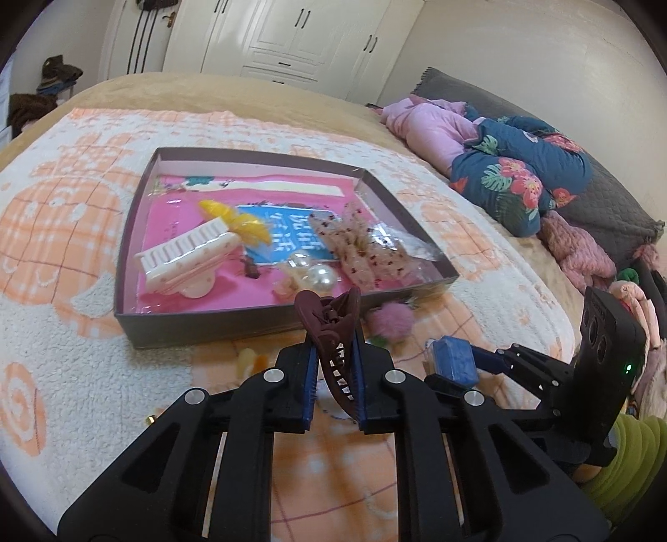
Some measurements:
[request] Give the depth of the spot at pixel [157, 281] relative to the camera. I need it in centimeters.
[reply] 13.1
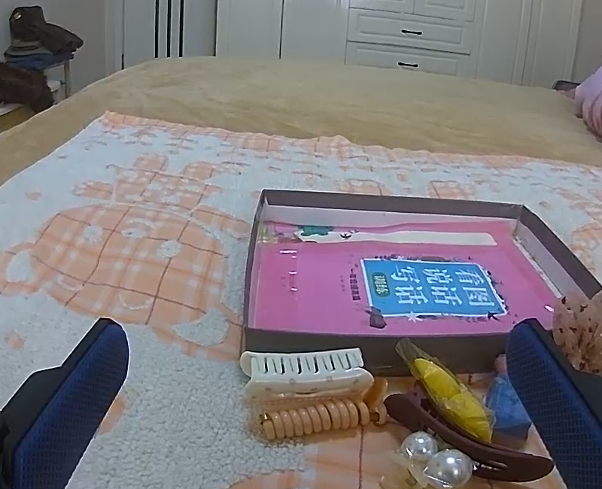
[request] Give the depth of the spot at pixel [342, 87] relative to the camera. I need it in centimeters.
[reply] 127.3
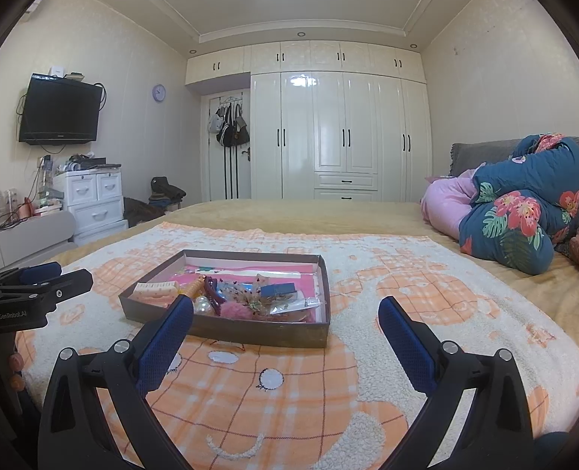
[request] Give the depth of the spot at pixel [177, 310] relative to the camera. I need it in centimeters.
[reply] 8.7
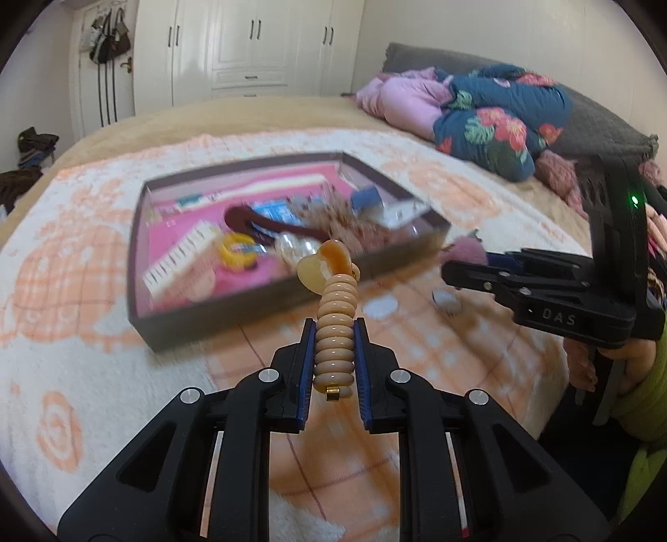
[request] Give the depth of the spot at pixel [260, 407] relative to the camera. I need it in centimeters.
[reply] 6.5
